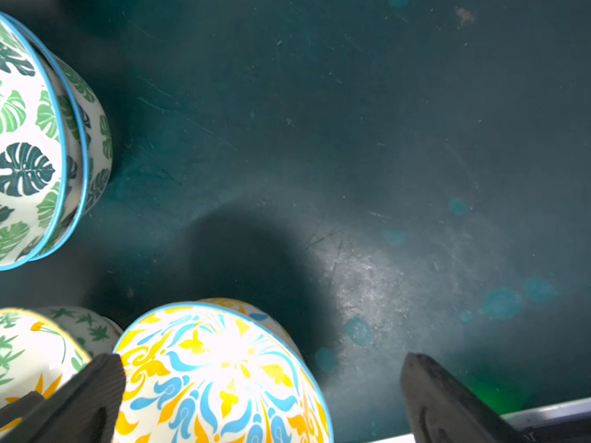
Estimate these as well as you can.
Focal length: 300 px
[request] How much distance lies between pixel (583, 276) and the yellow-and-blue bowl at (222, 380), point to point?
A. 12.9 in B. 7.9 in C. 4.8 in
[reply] B
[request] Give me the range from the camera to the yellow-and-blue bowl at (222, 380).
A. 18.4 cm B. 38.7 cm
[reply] A
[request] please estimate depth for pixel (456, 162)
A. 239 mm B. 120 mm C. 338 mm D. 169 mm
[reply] D
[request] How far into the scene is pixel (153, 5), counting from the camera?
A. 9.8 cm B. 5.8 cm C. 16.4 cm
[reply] C
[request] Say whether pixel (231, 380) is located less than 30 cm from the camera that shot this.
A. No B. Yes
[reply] B
